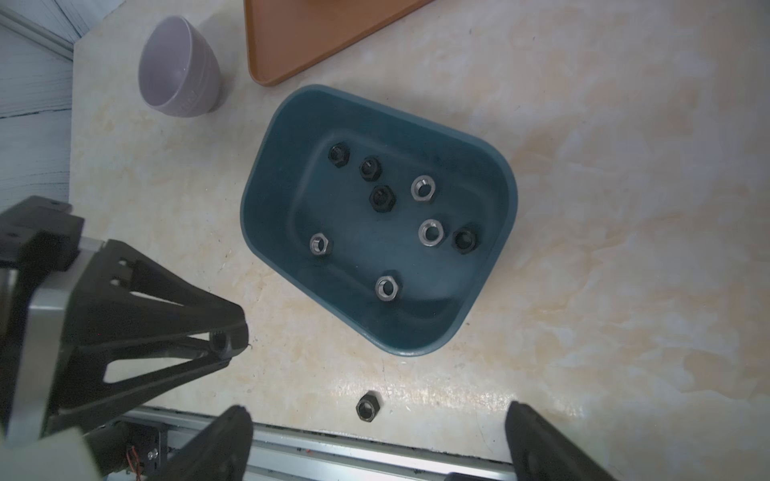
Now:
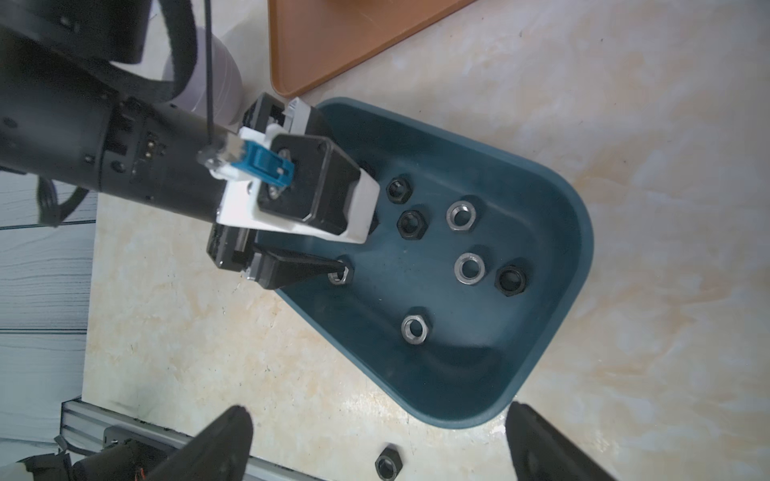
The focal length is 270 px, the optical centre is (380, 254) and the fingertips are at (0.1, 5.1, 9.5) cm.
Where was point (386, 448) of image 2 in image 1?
[366, 394]
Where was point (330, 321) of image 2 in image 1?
[313, 284]
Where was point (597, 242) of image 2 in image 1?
[522, 203]
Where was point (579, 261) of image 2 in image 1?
[506, 218]
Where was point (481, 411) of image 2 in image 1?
[437, 339]
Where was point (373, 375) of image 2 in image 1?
[352, 322]
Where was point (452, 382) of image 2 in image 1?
[419, 328]
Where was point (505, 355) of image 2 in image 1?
[459, 302]
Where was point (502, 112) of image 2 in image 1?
[456, 99]
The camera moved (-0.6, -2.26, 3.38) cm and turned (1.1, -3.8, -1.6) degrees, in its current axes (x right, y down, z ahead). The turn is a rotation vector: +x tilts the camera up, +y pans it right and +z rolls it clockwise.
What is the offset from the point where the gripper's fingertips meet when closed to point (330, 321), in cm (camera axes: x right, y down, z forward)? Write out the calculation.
In image 1: (313, 284)
Lens distortion: small
With the camera's turn undone = (313, 284) rotated by (-1.1, 3.8, 1.6) degrees = (331, 287)
Disparity in y = 287 - 321 = -34 px
Pixels from centre = 287 - 254 = 33 px
Depth = (focal length * move down - pixels from centre * move ahead) / disparity = (270 * (-2.26) - 33 * 3.38) / (-34) = (-610.2 - 111.54) / (-34) = -721.74 / (-34) = 21.2 cm
Right of the camera ~ -3.9 cm
Down from the camera ~ 4.9 cm
Offset = (right, down, depth) - fingertips = (-3.9, 4.9, 21.2) - (0.1, 5.1, 9.5) = (-4.0, -0.2, 11.7) cm
Between the fingers? no
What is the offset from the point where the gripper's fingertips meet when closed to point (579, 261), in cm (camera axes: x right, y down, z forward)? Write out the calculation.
In image 1: (506, 218)
Lens distortion: small
With the camera's turn undone = (506, 218) rotated by (-1.1, 3.8, 1.6) degrees = (529, 226)
Disparity in x = 529 - 579 = -50 px
Pixels from centre = 529 - 380 = 149 px
Depth = (focal length * move right - pixels from centre * move ahead) / disparity = (270 * (-0.6) - 149 * 3.38) / (-50) = (-162 - 503.62) / (-50) = -665.62 / (-50) = 13.3 cm
Right of the camera = (x - centre x) * depth / focal length = (579 - 380) * 13.3 / 270 = 9.8 cm
Down from the camera = (y - centre y) * depth / focal length = (261 - 254) * 13.3 / 270 = 0.3 cm
Offset = (right, down, depth) - fingertips = (9.8, 0.3, 13.3) - (0.1, 5.1, 9.5) = (9.7, -4.8, 3.8) cm
Between the fingers? no
